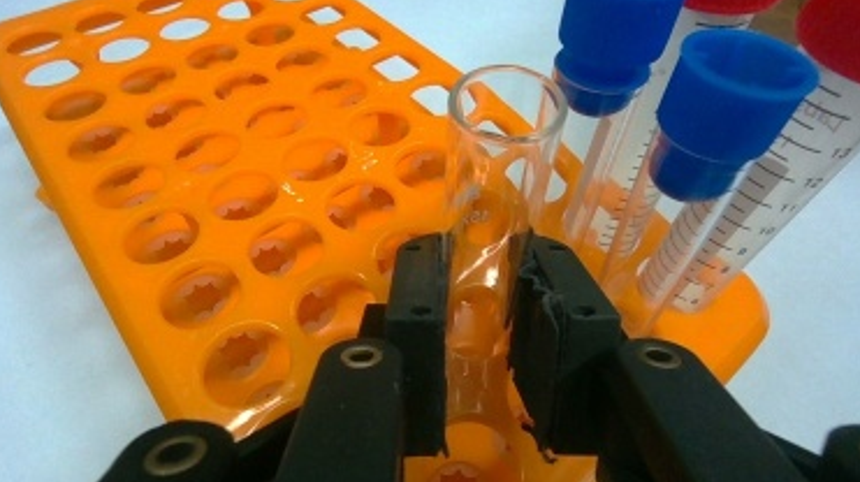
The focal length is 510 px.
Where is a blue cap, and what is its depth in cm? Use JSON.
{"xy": [742, 82], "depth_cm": 6.1}
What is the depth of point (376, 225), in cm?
13.1
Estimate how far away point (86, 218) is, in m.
0.128
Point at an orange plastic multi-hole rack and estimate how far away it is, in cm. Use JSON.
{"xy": [223, 107], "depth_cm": 15.6}
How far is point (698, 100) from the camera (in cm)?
6.2
